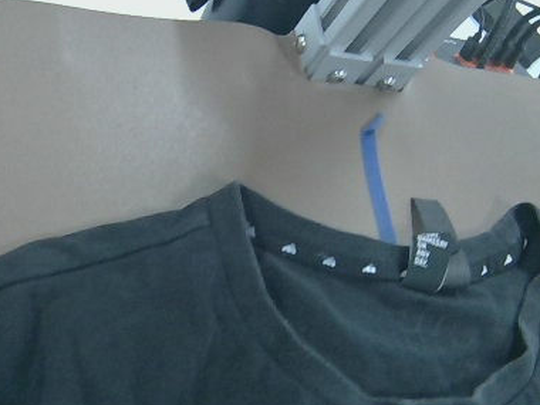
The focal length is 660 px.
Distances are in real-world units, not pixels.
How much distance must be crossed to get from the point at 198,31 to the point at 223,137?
61 mm

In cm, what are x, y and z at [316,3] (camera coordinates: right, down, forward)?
(2.3, -10.2, 35.2)

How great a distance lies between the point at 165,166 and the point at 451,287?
0.503ft

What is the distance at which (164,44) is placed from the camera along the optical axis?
334 mm

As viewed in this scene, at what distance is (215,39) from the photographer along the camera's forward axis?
35.0 cm

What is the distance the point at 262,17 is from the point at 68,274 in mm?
196

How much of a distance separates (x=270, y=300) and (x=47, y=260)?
95 millimetres

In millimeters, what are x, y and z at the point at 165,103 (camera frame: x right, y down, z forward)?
(-50, -48, 319)

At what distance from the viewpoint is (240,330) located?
0.275m

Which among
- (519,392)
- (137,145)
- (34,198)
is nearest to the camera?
(34,198)

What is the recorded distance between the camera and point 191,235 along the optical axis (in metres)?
0.283

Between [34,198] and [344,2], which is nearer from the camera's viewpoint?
[34,198]

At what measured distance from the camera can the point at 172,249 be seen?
0.909ft

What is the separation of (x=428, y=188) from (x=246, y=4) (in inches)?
5.67

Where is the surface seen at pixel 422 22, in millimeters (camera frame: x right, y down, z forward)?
(74, -87, 338)

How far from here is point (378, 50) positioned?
0.351m

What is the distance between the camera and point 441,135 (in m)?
0.395

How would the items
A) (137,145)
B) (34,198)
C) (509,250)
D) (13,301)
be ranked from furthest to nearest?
(509,250) > (137,145) > (34,198) > (13,301)

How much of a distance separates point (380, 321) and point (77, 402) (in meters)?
0.148

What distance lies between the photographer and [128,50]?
1.059 ft

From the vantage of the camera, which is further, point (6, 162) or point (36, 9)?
point (36, 9)

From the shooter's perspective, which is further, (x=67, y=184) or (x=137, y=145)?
(x=137, y=145)

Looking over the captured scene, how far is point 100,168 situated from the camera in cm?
28.8
